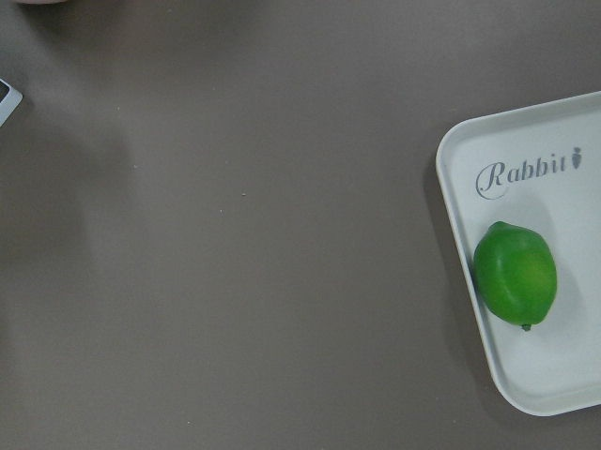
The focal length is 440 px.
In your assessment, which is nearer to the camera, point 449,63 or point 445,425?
point 445,425

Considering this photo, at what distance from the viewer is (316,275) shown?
35.6 centimetres

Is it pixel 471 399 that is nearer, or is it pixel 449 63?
pixel 471 399

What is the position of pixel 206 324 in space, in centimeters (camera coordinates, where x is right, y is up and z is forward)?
(-7.5, -7.7, 34.5)

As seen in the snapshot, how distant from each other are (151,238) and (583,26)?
1.436 ft

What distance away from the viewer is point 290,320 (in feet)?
1.143

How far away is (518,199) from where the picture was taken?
0.372 m

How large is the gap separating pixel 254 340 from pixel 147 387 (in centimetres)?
8.8

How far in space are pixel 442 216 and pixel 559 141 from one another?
127mm

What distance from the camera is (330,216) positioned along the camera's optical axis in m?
0.365

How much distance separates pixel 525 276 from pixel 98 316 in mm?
327

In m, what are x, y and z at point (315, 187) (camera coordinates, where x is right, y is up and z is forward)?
(0.012, 0.034, 0.369)

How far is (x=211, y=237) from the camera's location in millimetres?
358

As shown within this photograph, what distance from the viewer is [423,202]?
1.212ft

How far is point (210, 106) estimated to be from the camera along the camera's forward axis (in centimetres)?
37.8

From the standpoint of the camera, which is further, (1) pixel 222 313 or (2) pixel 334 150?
(2) pixel 334 150

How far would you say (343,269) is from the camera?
14.05 inches

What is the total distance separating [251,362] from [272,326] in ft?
0.104

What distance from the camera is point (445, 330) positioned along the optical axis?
350 millimetres

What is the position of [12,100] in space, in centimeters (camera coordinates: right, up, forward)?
(-24.5, 10.8, 37.0)

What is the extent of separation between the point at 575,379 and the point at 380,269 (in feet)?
0.580
